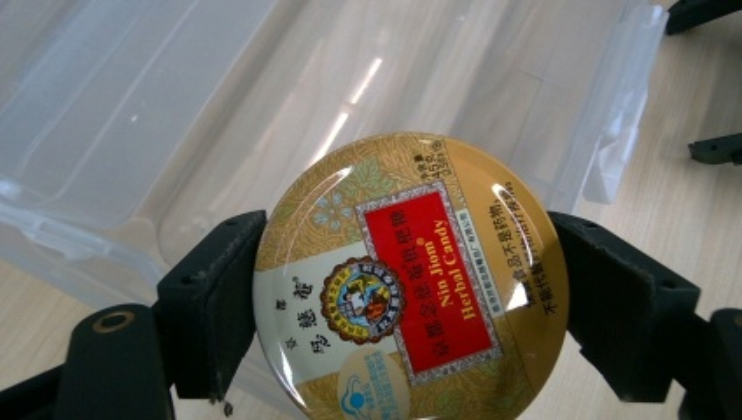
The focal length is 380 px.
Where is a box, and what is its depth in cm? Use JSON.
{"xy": [175, 100], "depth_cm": 24.8}
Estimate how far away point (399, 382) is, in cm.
7.7
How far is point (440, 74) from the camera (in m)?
0.256
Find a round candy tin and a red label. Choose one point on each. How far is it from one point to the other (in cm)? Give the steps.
Round candy tin: pixel (413, 300), depth: about 7.8 cm
Red label: pixel (410, 230), depth: about 8.0 cm
Difference across the image: about 1.4 cm
Depth difference = 8.0 - 7.8 = 0.2 cm
Distance = sqrt(difference across the image^2 + depth difference^2) = sqrt(1.4^2 + 0.2^2) = 1.4 cm
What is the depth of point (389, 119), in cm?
24.7
